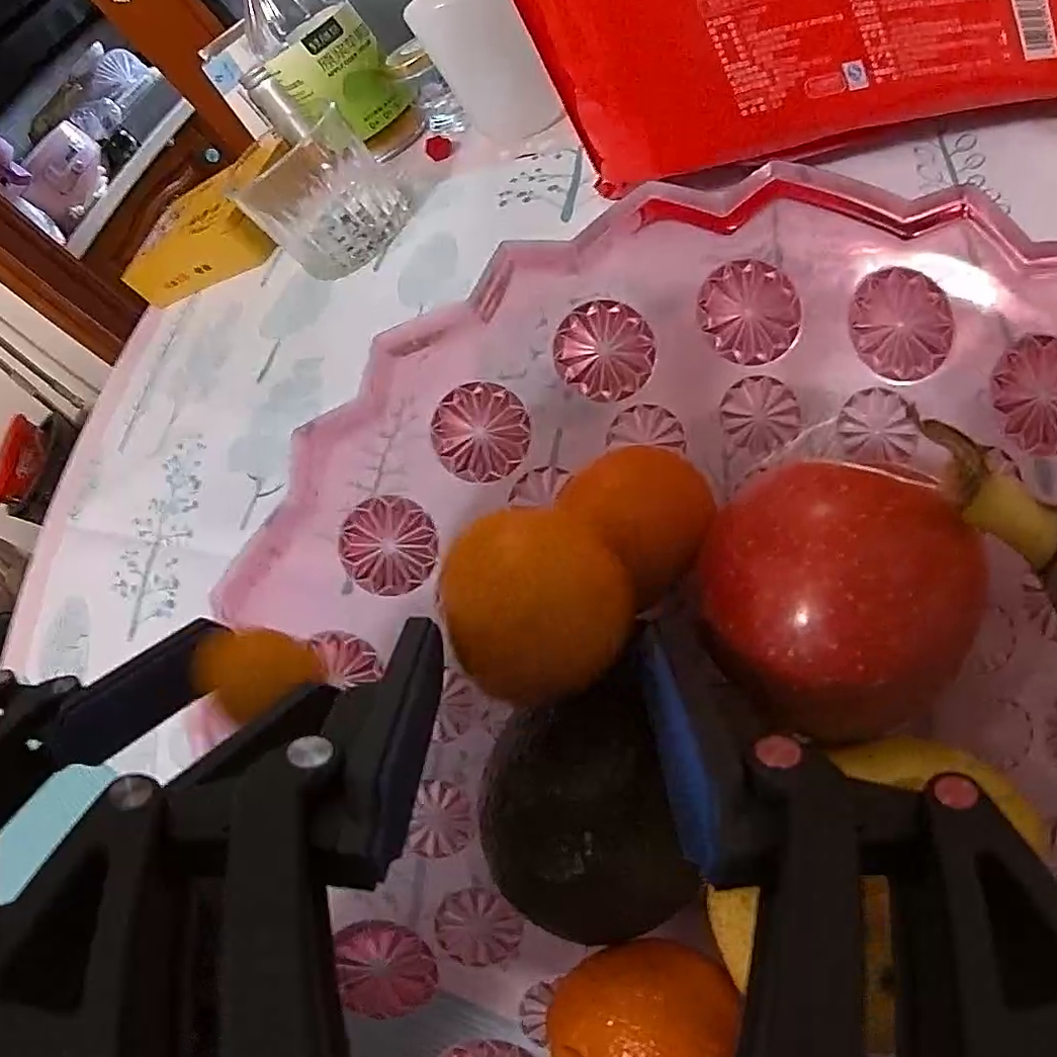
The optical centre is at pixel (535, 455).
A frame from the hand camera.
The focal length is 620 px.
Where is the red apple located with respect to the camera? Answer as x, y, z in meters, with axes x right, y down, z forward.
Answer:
0.055, 0.020, 0.101
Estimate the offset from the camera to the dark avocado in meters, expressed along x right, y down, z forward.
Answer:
0.008, 0.074, 0.108
